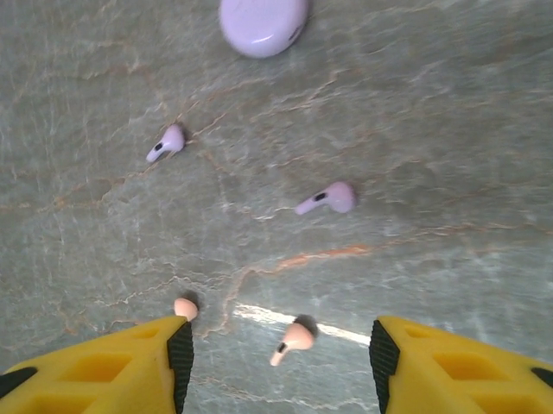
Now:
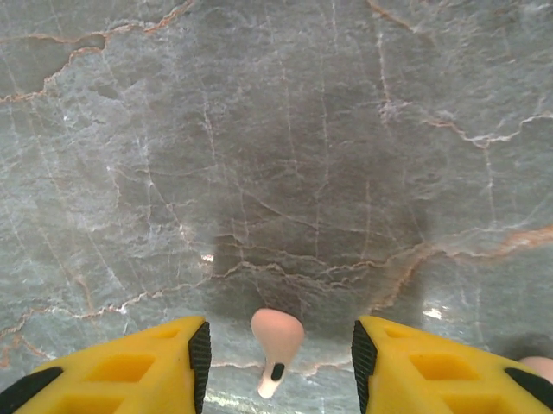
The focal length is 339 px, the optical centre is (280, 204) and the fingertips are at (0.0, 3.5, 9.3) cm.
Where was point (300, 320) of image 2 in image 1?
[197, 306]
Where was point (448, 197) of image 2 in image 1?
[252, 244]
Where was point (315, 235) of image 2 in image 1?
[202, 262]
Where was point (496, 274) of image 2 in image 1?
[276, 281]
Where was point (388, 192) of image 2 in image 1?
[228, 242]
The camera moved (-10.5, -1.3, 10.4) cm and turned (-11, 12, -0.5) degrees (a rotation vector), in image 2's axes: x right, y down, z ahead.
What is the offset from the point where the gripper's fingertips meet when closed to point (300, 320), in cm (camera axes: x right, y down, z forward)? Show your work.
Match in image 1: (197, 306)
Lens distortion: small
Without the rotation = (197, 306) rotated by (11, -12, 0.5) degrees = (121, 242)
Disparity in x = 121 - 300 = -179 px
Pixels from centre = 121 - 280 = -159 px
Depth = (focal length * move right - pixels from centre * move ahead) / disparity = (339 * (-10.5) - (-159) * 10.4) / (-179) = (-3559.5 - (-1653.6)) / (-179) = -1905.9 / (-179) = 10.6 cm
Right of the camera = (x - centre x) * depth / focal length = (300 - 280) * 10.6 / 339 = 0.6 cm
Down from the camera = (y - centre y) * depth / focal length = (320 - 204) * 10.6 / 339 = 3.6 cm
From the fingertips = (right, down, depth) - fingertips = (0.6, 3.6, 10.6) - (0.0, 3.5, 9.3) = (0.6, 0.1, 1.3) cm
Would closing now pinch that exact spot? maybe
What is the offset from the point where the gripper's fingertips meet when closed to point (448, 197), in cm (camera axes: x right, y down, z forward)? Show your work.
Match in image 1: (252, 244)
Lens distortion: small
Without the rotation = (252, 244) rotated by (11, -12, 0.5) degrees = (178, 178)
Disparity in x = 178 - 448 = -270 px
Pixels from centre = 178 - 280 = -102 px
Depth = (focal length * move right - pixels from centre * move ahead) / disparity = (339 * (-10.5) - (-102) * 10.4) / (-270) = (-3559.5 - (-1060.8)) / (-270) = -2498.7 / (-270) = 9.3 cm
Right of the camera = (x - centre x) * depth / focal length = (448 - 280) * 9.3 / 339 = 4.6 cm
Down from the camera = (y - centre y) * depth / focal length = (197 - 204) * 9.3 / 339 = -0.2 cm
From the fingertips = (right, down, depth) - fingertips = (4.6, -0.2, 9.3) - (0.0, 3.5, 9.3) = (4.6, -3.7, 0.0) cm
Would closing now pinch that exact spot? no
